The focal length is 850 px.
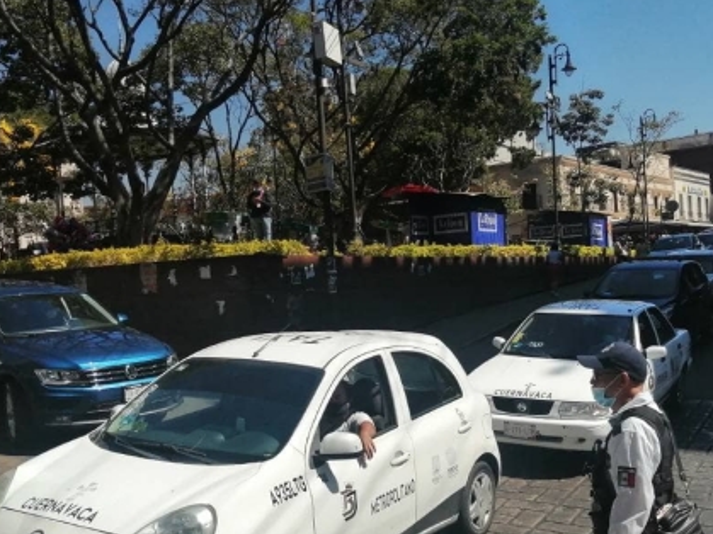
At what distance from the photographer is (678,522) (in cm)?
313

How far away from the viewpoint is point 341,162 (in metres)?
32.9

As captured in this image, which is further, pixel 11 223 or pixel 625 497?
pixel 11 223

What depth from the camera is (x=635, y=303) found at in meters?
9.48

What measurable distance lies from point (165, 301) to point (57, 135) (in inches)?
655

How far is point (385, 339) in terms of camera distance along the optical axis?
5580mm

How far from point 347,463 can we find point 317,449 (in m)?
0.26

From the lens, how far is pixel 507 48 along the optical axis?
25.4 m

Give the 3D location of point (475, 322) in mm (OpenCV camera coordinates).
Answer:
(2471, 1150, 17622)

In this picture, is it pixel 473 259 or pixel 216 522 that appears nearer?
pixel 216 522

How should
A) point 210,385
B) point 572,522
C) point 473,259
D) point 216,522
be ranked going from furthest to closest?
point 473,259 > point 572,522 > point 210,385 > point 216,522

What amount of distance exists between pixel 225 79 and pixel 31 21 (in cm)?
555

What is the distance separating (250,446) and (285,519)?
49 cm

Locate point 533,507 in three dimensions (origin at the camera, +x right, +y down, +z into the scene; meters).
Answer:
(1.42, 1.93, 6.71)

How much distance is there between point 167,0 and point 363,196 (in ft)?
56.7

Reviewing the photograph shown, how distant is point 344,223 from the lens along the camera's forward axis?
29.7 meters

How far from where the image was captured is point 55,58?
72.6 feet

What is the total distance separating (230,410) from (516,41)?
23.1m

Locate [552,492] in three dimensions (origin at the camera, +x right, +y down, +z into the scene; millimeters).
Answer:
(1658, 1909, 7102)

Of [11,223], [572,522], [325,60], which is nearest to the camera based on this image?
[572,522]

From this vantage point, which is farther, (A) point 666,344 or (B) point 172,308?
(B) point 172,308

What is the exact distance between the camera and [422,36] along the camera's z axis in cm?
2675

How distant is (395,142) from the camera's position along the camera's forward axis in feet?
114
